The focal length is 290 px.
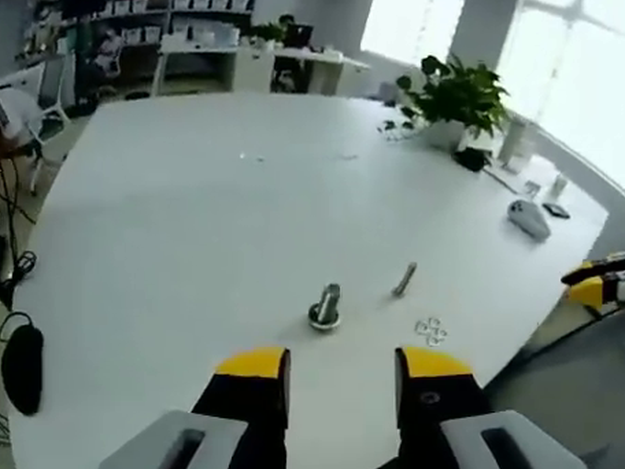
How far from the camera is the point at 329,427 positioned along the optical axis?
0.24 m

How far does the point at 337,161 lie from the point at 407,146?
348 millimetres

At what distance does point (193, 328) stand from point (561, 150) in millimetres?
2818

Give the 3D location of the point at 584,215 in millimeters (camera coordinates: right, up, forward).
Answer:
(1225, 68, 884)

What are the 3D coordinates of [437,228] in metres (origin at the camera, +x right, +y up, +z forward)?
(0.252, 0.011, 0.549)

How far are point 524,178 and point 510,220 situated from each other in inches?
20.18

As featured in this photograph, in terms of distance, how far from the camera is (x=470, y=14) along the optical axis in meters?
1.98

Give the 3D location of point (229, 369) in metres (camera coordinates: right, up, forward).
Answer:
(-0.029, -0.046, 0.088)

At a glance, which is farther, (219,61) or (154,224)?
(219,61)

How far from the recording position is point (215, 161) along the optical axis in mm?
593

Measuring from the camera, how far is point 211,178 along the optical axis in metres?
0.54

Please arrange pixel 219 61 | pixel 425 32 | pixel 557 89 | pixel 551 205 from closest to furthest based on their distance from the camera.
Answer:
pixel 551 205 < pixel 557 89 < pixel 425 32 < pixel 219 61

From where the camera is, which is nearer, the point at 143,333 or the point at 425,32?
the point at 143,333

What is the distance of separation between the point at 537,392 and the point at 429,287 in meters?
0.23

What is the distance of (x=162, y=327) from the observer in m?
0.29

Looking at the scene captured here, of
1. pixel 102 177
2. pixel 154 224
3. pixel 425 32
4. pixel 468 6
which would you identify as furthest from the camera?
pixel 425 32

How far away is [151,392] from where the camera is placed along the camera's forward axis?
23.1 cm

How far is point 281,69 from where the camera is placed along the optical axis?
3537mm

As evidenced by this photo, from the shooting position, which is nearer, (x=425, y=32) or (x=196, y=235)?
(x=196, y=235)

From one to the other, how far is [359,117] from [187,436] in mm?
1153

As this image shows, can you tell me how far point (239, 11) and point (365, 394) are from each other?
5370 millimetres

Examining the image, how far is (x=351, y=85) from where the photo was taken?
320.4cm

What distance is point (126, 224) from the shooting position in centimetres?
40.0
